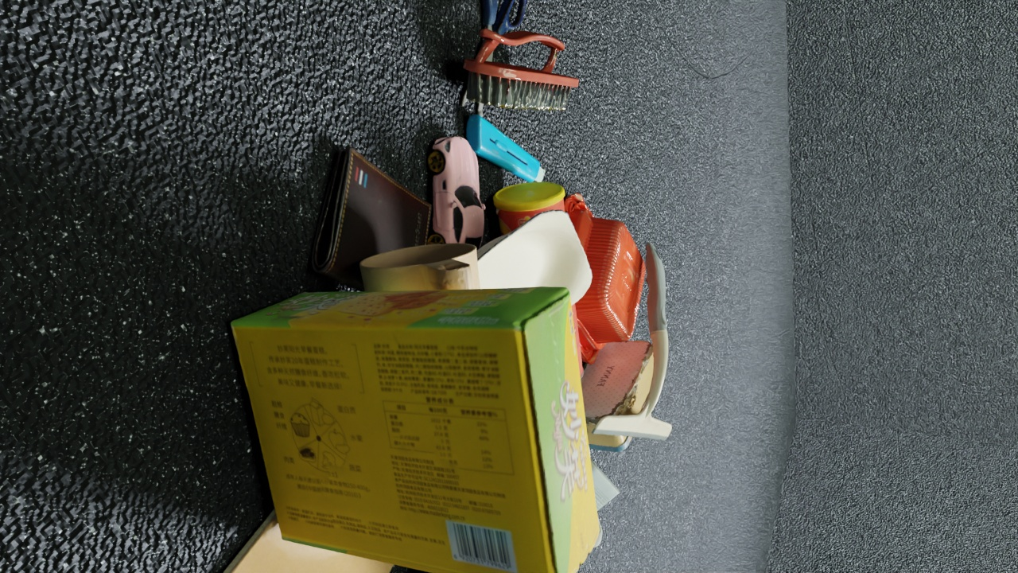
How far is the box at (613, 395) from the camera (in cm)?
95.6
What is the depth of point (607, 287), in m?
0.861
